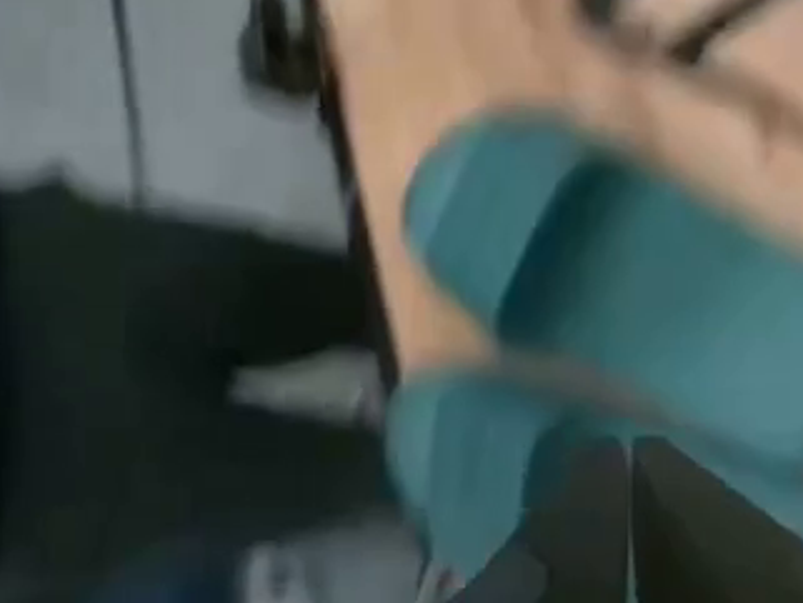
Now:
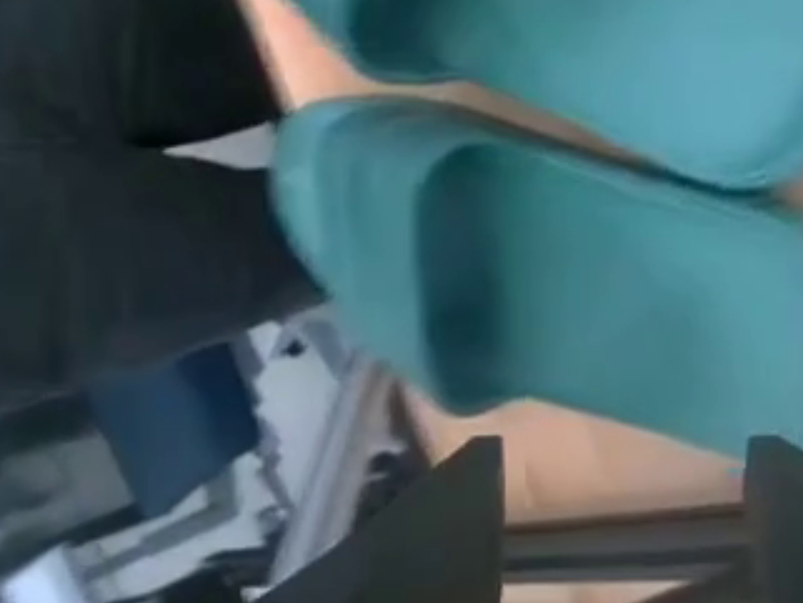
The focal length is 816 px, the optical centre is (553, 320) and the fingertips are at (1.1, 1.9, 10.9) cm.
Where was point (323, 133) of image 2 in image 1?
[449, 383]
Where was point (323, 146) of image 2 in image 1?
[445, 395]
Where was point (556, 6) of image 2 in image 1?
[646, 318]
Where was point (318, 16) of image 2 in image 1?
[470, 302]
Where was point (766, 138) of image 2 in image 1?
[800, 428]
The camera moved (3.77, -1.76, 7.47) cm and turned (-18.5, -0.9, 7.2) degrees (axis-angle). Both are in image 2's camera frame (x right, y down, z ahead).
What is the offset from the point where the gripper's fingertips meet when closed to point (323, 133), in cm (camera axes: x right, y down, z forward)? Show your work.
In image 1: (449, 383)
Lens distortion: small
Without the rotation = (449, 383) rotated by (18.5, 0.9, -7.2) degrees = (452, 128)
Parallax in x = 452 - 323 = 129 px
Pixels from centre = 452 - 553 = -101 px
Depth = (focal length · move right - pixels from centre · move ahead) / parallax = (816 · 3.77 - (-101) · 7.47) / 129 = (3076.32 - (-754.47)) / 129 = 3830.79 / 129 = 29.7 cm
Right of the camera = (x - centre x) · depth / focal length = (323 - 553) · 29.7 / 816 = -8.4 cm
Down from the camera = (y - centre y) · depth / focal length = (133 - 320) · 29.7 / 816 = -6.8 cm
Offset = (right, down, depth) - fingertips = (-8.4, -6.8, 29.7) - (1.1, 1.9, 10.9) = (-9.5, -8.7, 18.8) cm
Is that point where the fingertips would close? no
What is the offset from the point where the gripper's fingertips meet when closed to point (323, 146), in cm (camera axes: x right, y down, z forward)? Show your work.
In image 1: (445, 395)
Lens distortion: small
Without the rotation = (445, 395) rotated by (18.5, 0.9, -7.2) degrees = (450, 141)
Parallax in x = 450 - 323 = 127 px
Pixels from centre = 450 - 553 = -103 px
Depth = (focal length · move right - pixels from centre · move ahead) / parallax = (816 · 3.77 - (-103) · 7.47) / 127 = (3076.32 - (-769.41)) / 127 = 3845.73 / 127 = 30.3 cm
Right of the camera = (x - centre x) · depth / focal length = (323 - 553) · 30.3 / 816 = -8.5 cm
Down from the camera = (y - centre y) · depth / focal length = (146 - 320) · 30.3 / 816 = -6.5 cm
Offset = (right, down, depth) - fingertips = (-8.5, -6.5, 30.3) - (1.1, 1.9, 10.9) = (-9.6, -8.4, 19.4) cm
Is that point where the fingertips would close? no
